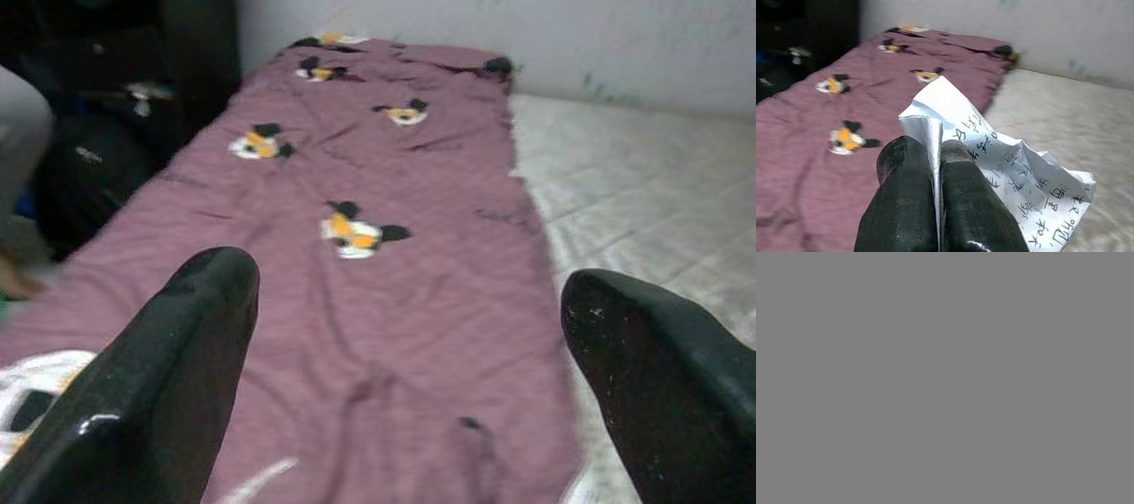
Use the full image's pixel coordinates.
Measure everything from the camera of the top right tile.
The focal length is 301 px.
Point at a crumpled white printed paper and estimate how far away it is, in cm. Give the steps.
Position in the image: (999, 167)
Edge pixels: (932, 81), (1072, 233)
Size in pixels = √((1072 - 932)² + (233 - 81)²) = 207 px
Actual size ≈ 7.8 cm
Depth = focal length · actual size / size in pixels = 301 · 7.8 / 207 = 11.3 cm
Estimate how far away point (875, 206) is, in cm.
6.6
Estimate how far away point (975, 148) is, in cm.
11.1
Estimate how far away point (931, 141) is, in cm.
8.3
